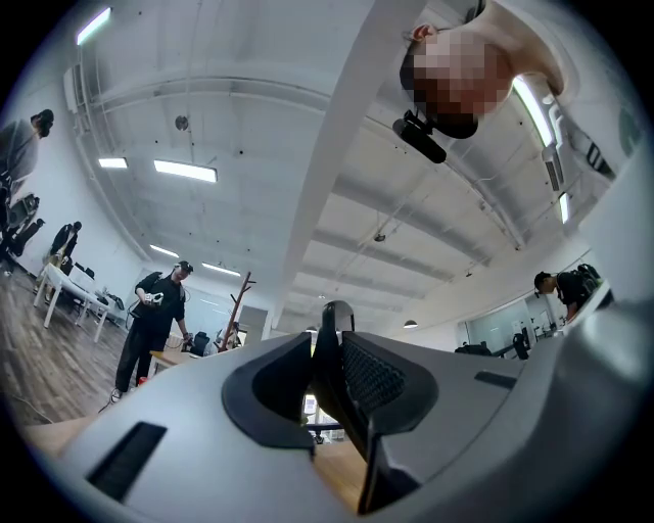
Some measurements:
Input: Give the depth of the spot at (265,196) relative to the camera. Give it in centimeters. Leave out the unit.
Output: 293.4
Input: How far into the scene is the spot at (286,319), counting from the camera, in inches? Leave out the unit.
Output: 271.9
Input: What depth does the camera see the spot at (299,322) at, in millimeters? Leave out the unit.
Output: 7019
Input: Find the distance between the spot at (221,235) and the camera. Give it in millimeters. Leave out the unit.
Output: 4030
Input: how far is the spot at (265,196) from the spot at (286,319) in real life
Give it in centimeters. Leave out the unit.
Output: 575.6
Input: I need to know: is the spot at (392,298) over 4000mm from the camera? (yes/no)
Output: yes
